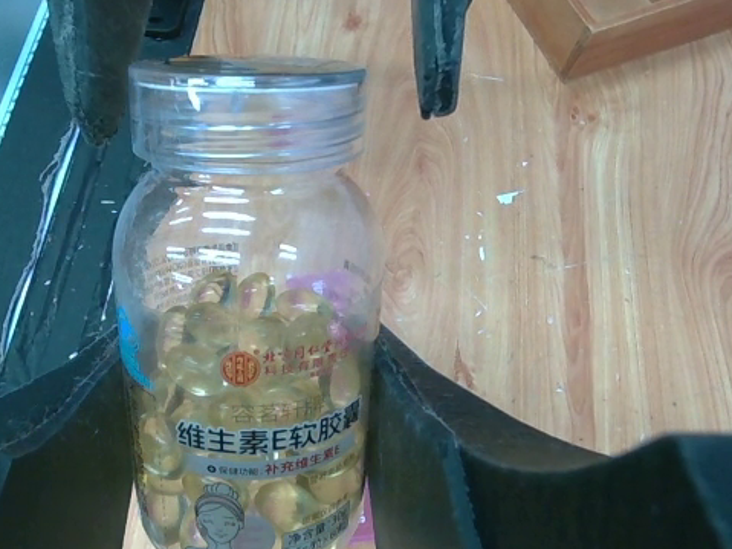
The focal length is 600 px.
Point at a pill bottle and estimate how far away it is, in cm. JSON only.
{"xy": [248, 240], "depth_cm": 9.4}
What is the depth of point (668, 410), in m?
0.315
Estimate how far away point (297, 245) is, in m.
0.096
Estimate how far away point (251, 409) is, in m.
0.099
